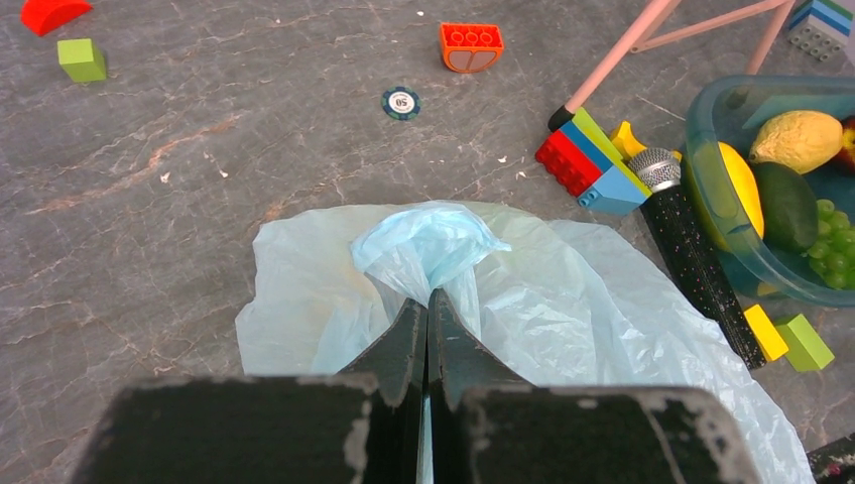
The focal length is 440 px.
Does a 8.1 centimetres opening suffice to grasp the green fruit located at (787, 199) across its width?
Yes.
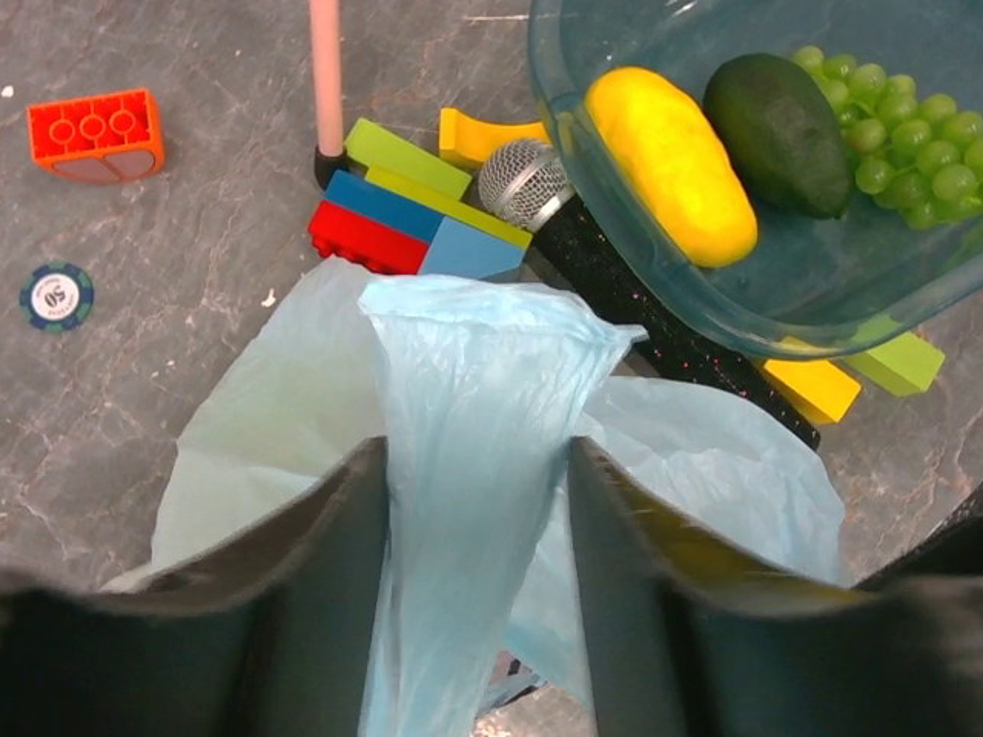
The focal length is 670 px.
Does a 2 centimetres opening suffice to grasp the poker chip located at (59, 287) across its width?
No.
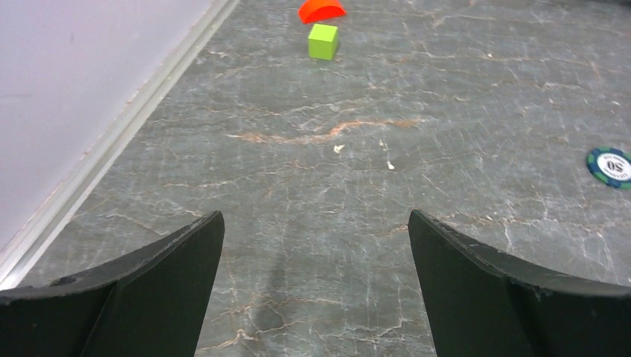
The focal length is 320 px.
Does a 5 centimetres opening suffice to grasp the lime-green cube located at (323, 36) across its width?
Yes.
